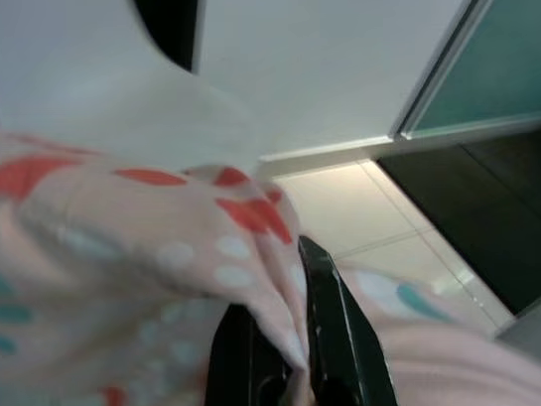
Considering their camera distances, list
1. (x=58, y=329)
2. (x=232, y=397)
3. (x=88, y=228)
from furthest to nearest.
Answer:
(x=58, y=329)
(x=88, y=228)
(x=232, y=397)

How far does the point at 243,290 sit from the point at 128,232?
0.088 ft

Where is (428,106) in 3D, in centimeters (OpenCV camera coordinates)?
(57.5, -35.2, 150.0)

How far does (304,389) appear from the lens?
66 millimetres

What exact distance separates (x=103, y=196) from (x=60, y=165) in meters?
0.03

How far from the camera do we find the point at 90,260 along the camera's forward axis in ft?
0.28

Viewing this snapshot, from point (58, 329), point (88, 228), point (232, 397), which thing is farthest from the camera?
point (58, 329)

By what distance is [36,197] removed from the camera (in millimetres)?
96

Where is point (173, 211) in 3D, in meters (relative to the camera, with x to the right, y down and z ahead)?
(-0.020, 0.002, 0.081)

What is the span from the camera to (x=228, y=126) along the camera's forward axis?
0.85 metres

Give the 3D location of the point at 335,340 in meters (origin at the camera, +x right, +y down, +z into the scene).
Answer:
(0.011, 0.023, 0.068)

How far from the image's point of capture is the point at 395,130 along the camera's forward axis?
1528 mm

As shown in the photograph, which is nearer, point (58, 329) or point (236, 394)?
point (236, 394)

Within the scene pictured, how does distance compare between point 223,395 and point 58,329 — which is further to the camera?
point 58,329

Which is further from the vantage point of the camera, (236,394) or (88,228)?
(88,228)

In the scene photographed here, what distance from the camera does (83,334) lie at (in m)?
0.12

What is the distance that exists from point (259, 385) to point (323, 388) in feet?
0.04

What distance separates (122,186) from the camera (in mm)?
93

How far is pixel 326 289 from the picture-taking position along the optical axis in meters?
0.07

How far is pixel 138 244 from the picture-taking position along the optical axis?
76mm
